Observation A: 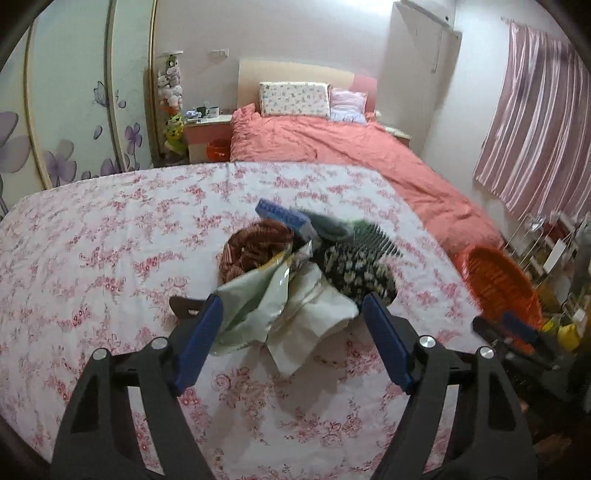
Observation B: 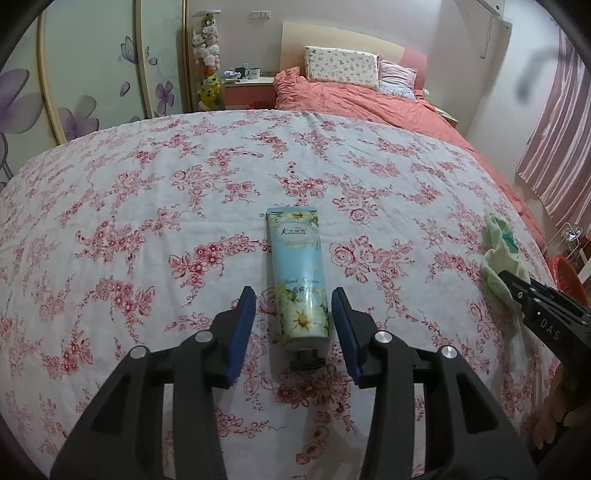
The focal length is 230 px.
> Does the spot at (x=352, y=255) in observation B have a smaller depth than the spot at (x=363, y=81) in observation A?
yes
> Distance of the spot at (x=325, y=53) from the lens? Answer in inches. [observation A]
66.4 inches
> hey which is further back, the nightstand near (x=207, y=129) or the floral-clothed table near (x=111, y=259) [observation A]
the nightstand
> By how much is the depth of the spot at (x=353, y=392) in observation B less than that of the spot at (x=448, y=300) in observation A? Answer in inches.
6.2 inches
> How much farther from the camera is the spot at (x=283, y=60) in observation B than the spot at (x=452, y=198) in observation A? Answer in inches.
16.6 inches
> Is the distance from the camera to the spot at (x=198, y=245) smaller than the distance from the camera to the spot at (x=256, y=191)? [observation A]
yes
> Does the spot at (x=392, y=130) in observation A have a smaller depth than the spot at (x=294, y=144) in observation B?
no
